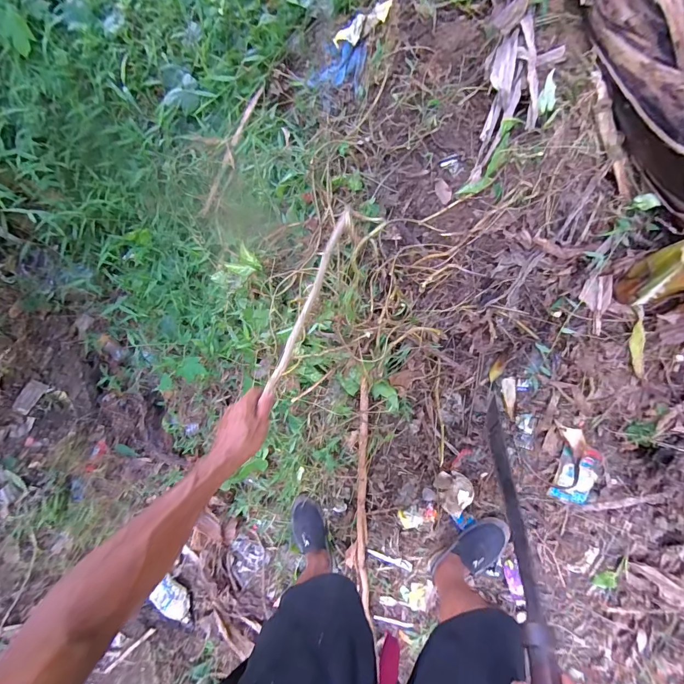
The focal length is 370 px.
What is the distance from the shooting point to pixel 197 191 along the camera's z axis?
1.17 m

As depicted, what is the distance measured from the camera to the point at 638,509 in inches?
38.33

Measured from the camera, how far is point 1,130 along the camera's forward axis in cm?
108.6

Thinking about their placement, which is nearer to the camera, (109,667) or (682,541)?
(682,541)

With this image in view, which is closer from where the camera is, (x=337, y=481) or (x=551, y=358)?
(x=551, y=358)

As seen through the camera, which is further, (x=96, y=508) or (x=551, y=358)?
(x=96, y=508)

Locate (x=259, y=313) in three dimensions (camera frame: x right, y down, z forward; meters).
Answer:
(-0.245, -0.086, 1.092)

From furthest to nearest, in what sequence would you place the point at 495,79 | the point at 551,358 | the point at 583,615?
the point at 583,615, the point at 551,358, the point at 495,79

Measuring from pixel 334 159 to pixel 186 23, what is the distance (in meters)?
0.58

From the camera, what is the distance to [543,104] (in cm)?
79.5

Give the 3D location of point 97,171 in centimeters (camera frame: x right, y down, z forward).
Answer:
(-81.3, -56.6, 122.3)

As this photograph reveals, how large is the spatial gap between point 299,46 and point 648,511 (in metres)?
1.61

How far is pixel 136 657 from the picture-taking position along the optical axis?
3.810 feet

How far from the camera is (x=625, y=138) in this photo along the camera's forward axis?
2.622ft

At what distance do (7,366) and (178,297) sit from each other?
715mm

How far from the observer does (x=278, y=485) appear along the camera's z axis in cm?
116.5

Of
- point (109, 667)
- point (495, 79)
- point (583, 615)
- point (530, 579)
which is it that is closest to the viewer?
point (530, 579)

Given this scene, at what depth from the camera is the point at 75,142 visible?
3.825 feet

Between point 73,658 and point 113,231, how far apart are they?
1.31m

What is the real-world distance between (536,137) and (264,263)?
71.2 cm

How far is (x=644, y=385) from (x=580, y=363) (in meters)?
0.19

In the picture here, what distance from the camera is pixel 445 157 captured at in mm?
963

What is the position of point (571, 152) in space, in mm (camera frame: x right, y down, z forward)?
(524, -434, 839)
